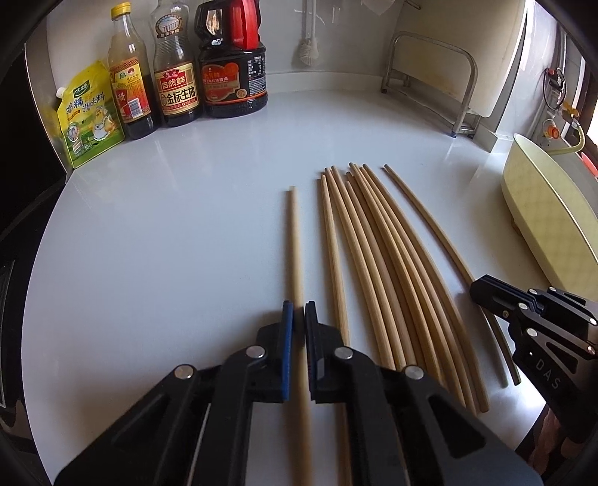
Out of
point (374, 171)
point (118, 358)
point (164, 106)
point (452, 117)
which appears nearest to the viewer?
point (118, 358)

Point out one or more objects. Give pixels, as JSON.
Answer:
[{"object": "yellow pouch", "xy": [88, 120]}]

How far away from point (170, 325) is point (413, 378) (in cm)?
13.4

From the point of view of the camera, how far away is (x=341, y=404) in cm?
10.1

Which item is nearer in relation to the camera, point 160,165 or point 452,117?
point 160,165

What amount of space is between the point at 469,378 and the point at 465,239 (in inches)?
4.81

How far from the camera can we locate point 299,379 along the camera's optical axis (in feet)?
0.35

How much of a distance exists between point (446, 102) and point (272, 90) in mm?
351

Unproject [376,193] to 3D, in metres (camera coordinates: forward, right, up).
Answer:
(0.188, 0.068, 0.050)

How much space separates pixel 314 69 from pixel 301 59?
38 mm

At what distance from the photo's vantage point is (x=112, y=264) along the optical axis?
144mm

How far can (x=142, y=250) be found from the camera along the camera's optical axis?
15.3 centimetres

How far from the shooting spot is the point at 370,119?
29.7 centimetres

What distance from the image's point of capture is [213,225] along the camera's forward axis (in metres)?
0.17

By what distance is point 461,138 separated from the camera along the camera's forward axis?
309 mm

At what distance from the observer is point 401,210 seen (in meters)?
0.18

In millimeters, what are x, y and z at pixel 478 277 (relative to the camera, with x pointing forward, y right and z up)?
(146, 149, -22)

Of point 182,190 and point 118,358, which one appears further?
point 182,190
